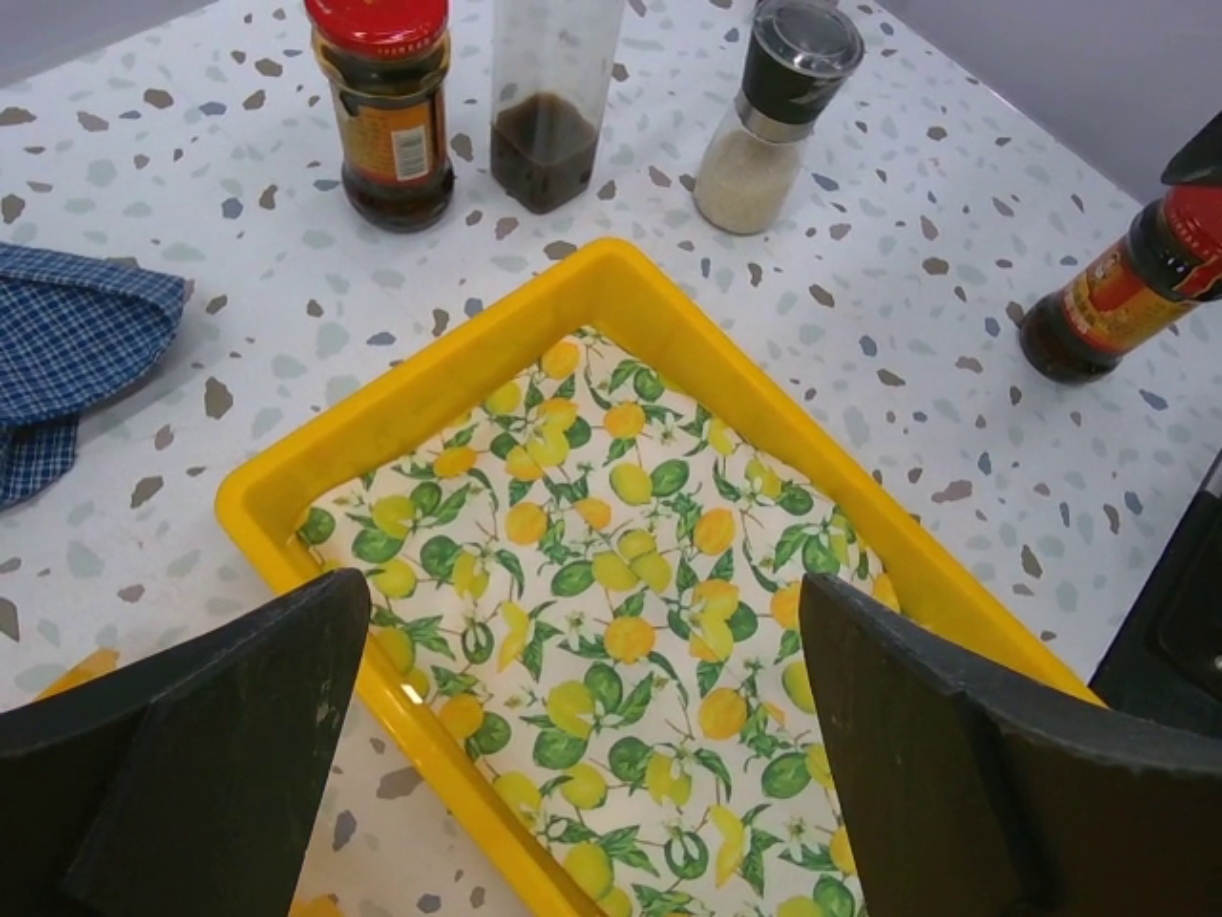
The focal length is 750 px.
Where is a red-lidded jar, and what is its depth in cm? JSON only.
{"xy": [1159, 272], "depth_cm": 40.7}
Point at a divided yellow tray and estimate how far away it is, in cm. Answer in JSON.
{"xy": [608, 287], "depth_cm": 41.4}
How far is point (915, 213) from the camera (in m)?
0.544
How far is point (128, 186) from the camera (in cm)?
43.5
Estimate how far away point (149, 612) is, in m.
0.347
